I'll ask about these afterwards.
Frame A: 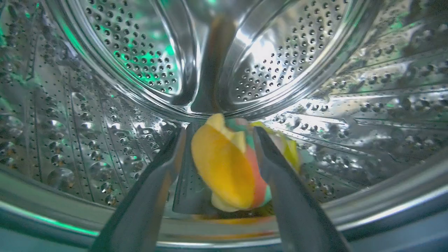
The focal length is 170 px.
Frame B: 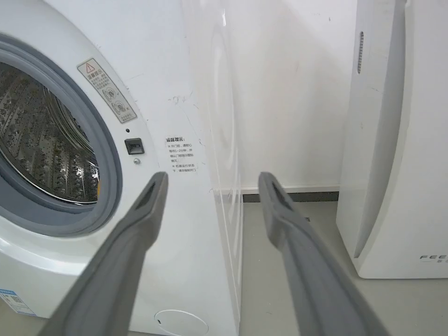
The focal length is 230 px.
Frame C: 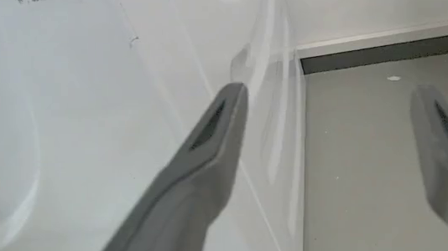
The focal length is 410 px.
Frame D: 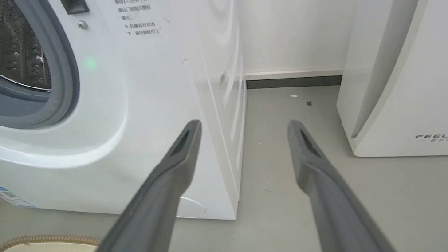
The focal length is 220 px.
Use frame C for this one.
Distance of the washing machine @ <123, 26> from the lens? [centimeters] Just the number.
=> 21.3
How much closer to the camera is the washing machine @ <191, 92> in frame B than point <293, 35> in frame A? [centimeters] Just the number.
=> 8.7
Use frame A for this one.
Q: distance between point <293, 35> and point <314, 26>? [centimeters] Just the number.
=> 3.8
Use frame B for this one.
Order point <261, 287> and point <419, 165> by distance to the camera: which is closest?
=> point <419, 165>
